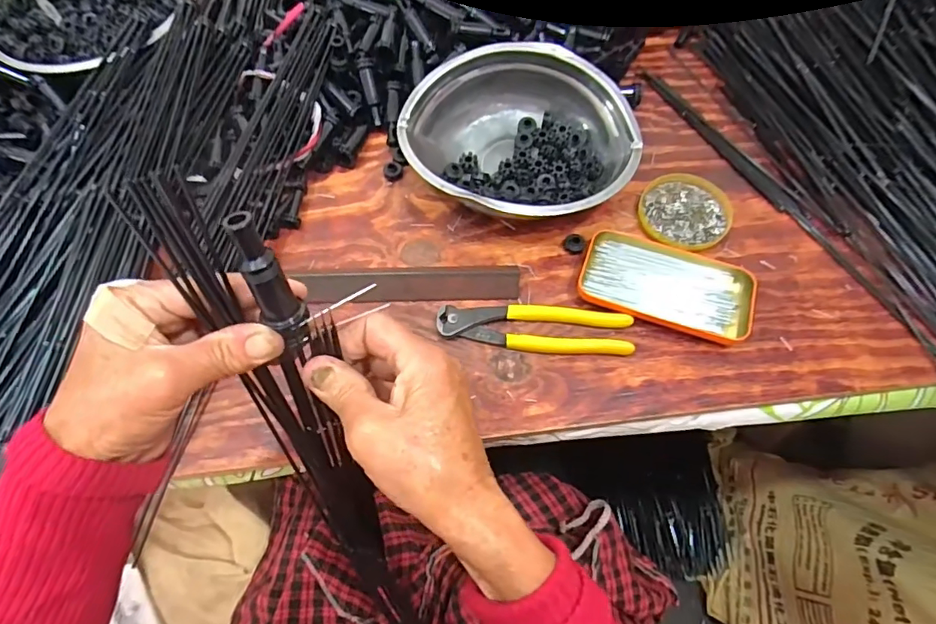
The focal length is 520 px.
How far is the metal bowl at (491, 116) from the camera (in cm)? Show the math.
Endpoints: (395, 130), (641, 131)
True size: about 23.6 cm
Apparent size = sqrt((641 - 395)^2 + (131 - 130)^2) = 246 px
Distance = focal length * true size / apparent size = 520 * 23.6 / 246 = 49.9 cm
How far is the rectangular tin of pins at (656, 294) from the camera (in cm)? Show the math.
Endpoints: (582, 262), (753, 313)
True size: about 15.8 cm
Apparent size = sqrt((753 - 582)^2 + (313 - 262)^2) = 178 px
Distance = focal length * true size / apparent size = 520 * 15.8 / 178 = 46.2 cm
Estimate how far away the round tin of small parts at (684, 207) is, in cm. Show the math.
Endpoints: (637, 213), (732, 213)
True size: about 9.2 cm
Apparent size = 732 - 637 = 95 px
Distance = focal length * true size / apparent size = 520 * 9.2 / 95 = 50.4 cm
